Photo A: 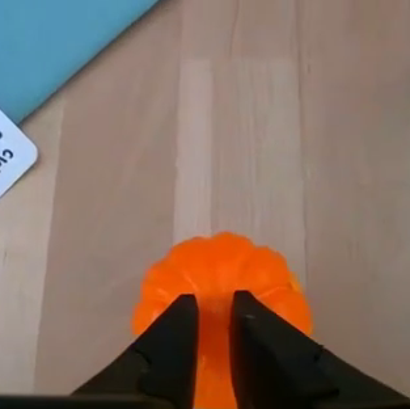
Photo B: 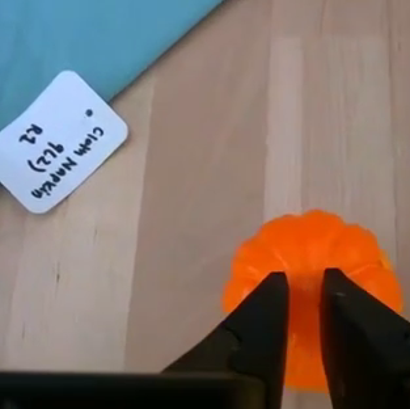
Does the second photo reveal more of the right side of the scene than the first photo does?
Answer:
no
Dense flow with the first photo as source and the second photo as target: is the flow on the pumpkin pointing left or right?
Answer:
right
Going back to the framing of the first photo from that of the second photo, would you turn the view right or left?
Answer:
right
